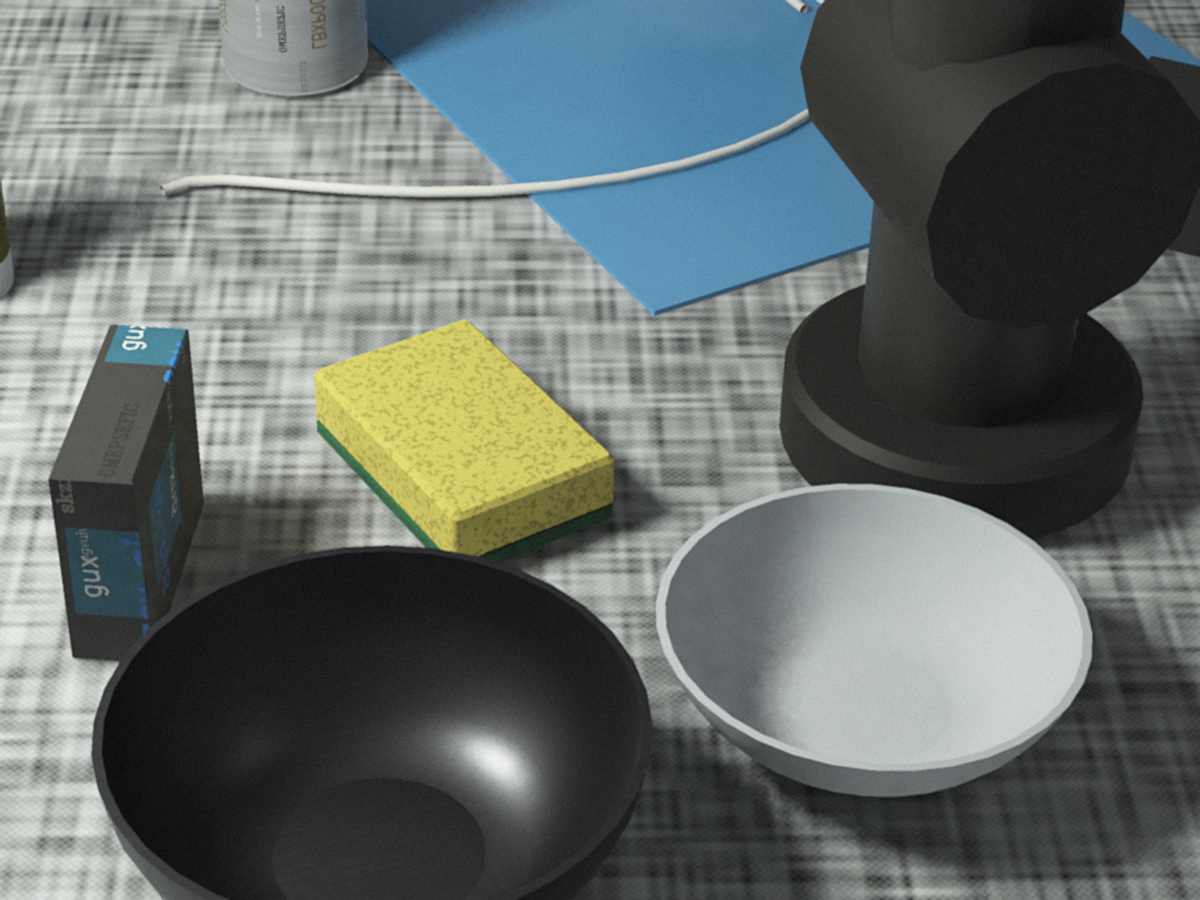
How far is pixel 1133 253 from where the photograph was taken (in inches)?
35.24

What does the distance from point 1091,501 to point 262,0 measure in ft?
1.454

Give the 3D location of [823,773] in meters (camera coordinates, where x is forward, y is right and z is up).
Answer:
(0.803, 0.068, -0.099)

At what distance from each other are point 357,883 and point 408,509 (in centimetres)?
17.5

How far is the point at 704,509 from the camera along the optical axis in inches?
37.81

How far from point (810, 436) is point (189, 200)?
0.317 m

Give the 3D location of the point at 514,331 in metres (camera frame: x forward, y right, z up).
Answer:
(1.048, -0.034, 0.047)

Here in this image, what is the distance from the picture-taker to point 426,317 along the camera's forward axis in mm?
1055

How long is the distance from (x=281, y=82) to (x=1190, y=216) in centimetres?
40.4

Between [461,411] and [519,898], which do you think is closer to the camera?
[519,898]

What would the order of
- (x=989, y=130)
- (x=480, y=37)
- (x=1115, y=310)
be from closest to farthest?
(x=989, y=130) < (x=1115, y=310) < (x=480, y=37)

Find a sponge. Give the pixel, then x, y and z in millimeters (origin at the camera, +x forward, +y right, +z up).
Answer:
(464, 444), at (941, -48, 2)

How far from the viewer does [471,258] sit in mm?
1090

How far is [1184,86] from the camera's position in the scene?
3.612ft

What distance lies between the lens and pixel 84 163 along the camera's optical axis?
114.3 cm

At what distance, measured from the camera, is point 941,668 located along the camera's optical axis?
0.888m

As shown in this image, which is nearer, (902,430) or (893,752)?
(893,752)

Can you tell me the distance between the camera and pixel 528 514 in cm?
92.8
